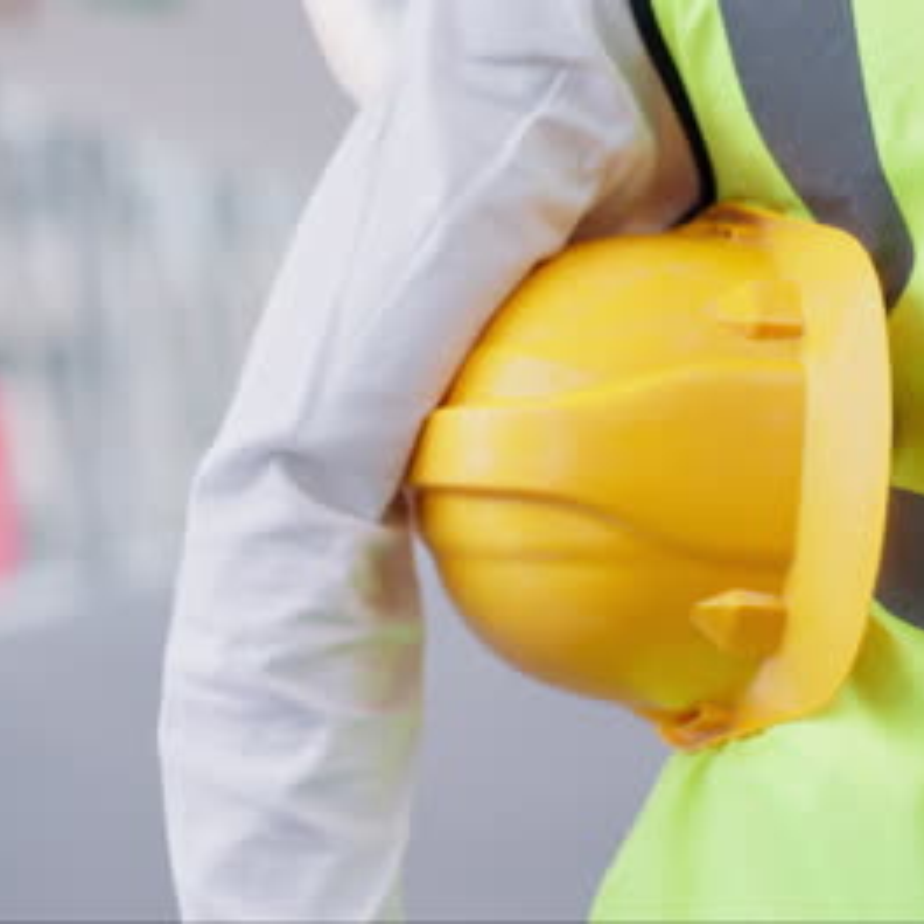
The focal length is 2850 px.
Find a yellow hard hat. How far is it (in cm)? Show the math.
Position in the image: (670, 474)
Edges: (607, 698), (747, 208)
Size in pixels = √((747 − 607)² + (698 − 208)²) = 510 px
Physical size ≈ 22.5 cm
Depth = focal length × physical size / size in pixels = 2850 × 22.5 / 510 = 125.7 cm
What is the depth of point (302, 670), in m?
1.332
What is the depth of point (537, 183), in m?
1.294
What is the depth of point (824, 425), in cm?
124.4
